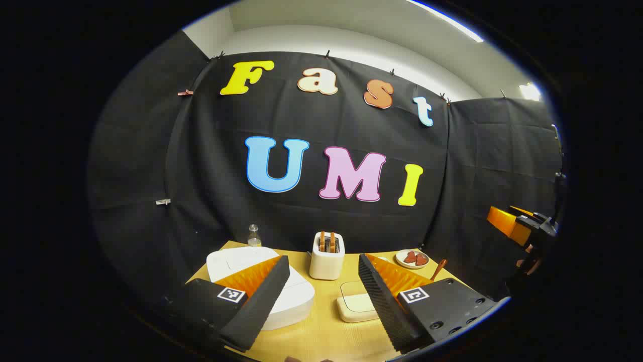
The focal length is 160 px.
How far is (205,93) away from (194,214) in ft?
2.712

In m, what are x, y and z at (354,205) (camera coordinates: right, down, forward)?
(0.168, 0.127, 0.831)

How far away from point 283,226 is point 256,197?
21.9 centimetres

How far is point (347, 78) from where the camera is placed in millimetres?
772

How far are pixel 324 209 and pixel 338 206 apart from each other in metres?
0.077

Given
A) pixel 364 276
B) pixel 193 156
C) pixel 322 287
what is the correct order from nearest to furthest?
pixel 364 276 < pixel 322 287 < pixel 193 156

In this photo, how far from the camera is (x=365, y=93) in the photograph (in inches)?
31.38

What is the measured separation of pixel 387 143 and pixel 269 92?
2.421 feet

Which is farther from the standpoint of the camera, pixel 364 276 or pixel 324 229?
pixel 324 229

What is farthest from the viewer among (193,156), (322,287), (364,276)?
(193,156)

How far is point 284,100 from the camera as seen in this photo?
0.737 meters

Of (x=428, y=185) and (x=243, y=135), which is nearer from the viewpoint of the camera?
(x=243, y=135)

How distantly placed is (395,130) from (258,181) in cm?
81.6

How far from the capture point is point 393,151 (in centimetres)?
82.7

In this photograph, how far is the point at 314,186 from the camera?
0.804 metres

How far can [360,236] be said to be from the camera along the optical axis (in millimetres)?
840

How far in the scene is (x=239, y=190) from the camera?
741mm

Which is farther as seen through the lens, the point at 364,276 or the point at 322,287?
the point at 322,287

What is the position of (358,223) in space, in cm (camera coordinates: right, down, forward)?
(19.5, 24.7, 83.7)

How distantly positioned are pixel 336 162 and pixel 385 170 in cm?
28.0

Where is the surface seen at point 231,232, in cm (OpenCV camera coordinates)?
(-49.1, 29.7, 73.4)

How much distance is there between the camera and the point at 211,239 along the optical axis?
28.17 inches

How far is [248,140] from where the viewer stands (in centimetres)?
73.6
